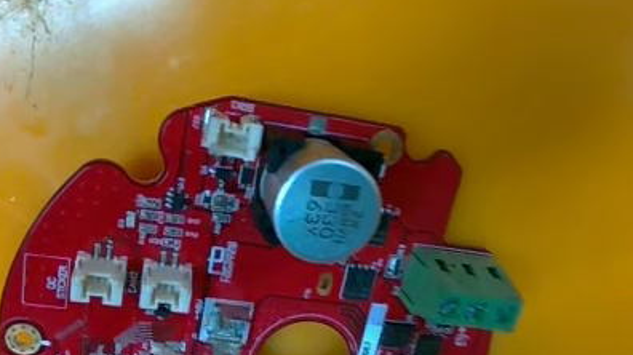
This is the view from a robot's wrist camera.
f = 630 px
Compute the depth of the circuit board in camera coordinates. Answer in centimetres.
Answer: Around 10.9 centimeters.
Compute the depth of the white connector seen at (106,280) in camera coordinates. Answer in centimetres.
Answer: Around 10.0 centimeters.
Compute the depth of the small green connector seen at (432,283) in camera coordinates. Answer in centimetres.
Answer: Around 10.4 centimeters.
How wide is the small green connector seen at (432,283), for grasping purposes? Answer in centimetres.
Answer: Roughly 1.9 centimeters.
